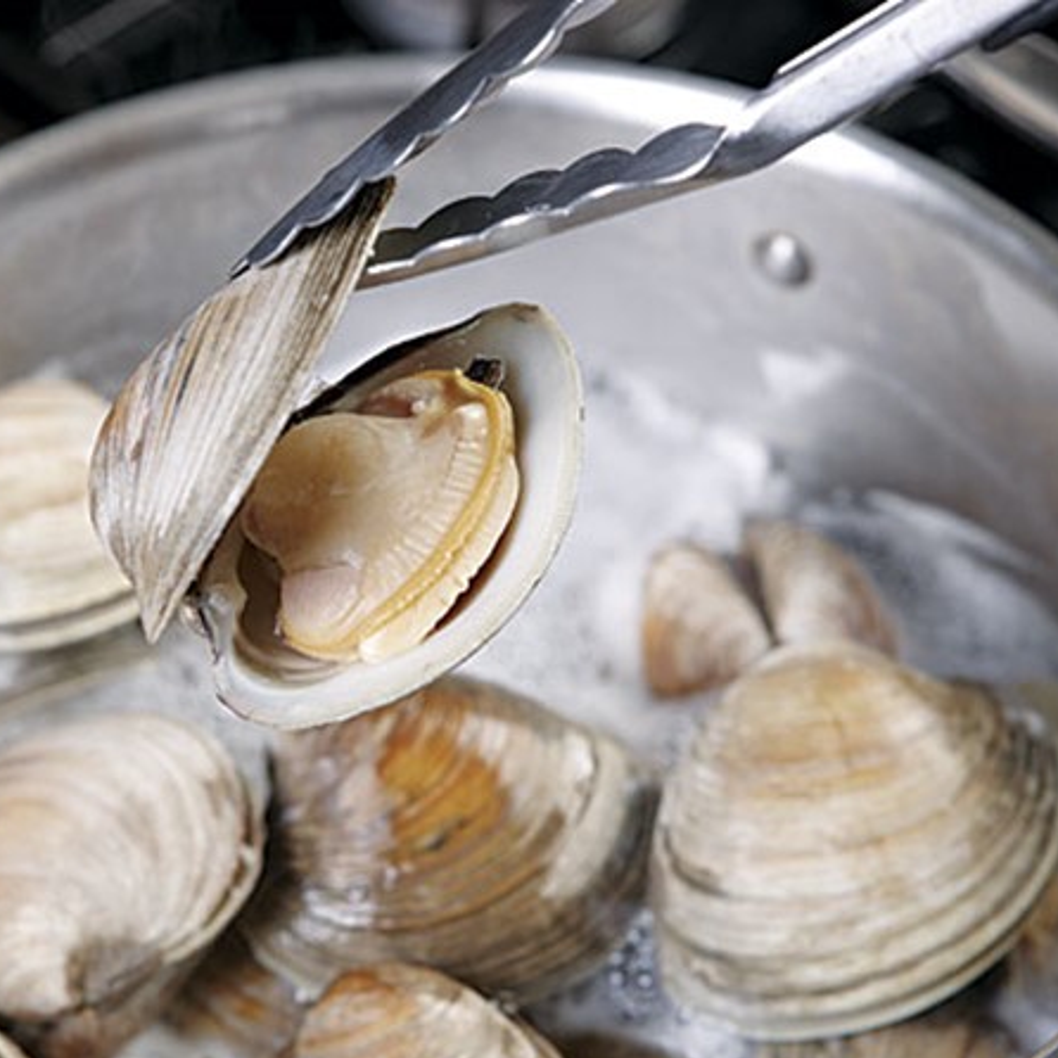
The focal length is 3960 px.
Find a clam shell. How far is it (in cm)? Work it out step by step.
Location: (217, 406)
Edges: (122, 568), (378, 183)
Span in pixels = √((378 - 122)² + (568 - 183)²) = 462 px
Real span ≈ 6.7 cm
Distance from the camera = focal length · real span / span in pixels = 3960 · 6.7 / 462 = 57.4 cm
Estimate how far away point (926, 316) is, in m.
0.749
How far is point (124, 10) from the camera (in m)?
0.908
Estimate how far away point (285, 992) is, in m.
0.673
